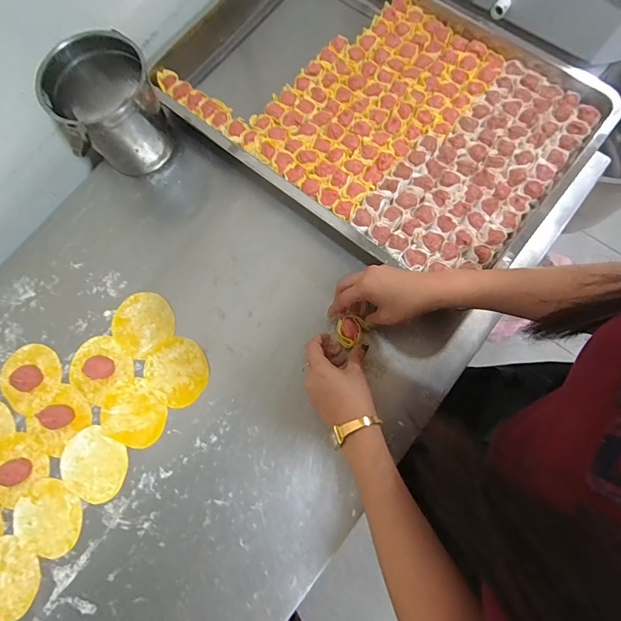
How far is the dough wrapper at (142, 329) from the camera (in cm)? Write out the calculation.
Edges: (117, 343), (167, 301)
Actual size ≈ 8.9 cm
Size in the image = sqrt((167 - 117)^2 + (343 - 301)^2) = 65 px
Focal length ≈ 390 px
Distance from the camera = focal length * actual size / size in the image = 390 * 8.9 / 65 = 53.4 cm
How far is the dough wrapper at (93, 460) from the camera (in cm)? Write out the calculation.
Edges: (66, 444), (121, 488)
Actual size ≈ 8.9 cm
Size in the image = sqrt((121 - 66)^2 + (488 - 444)^2) = 70 px
Distance from the camera = focal length * actual size / size in the image = 390 * 8.9 / 70 = 49.6 cm
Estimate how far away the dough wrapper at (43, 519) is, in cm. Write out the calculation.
Edges: (47, 478), (47, 559)
Actual size ≈ 10.0 cm
Size in the image = 559 - 478 = 81 px
Distance from the camera = focal length * actual size / size in the image = 390 * 10.0 / 81 = 48.1 cm
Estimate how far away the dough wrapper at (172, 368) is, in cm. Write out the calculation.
Edges: (151, 353), (195, 401)
Actual size ≈ 8.6 cm
Size in the image = sqrt((195 - 151)^2 + (401 - 353)^2) = 65 px
Distance from the camera = focal length * actual size / size in the image = 390 * 8.6 / 65 = 51.6 cm
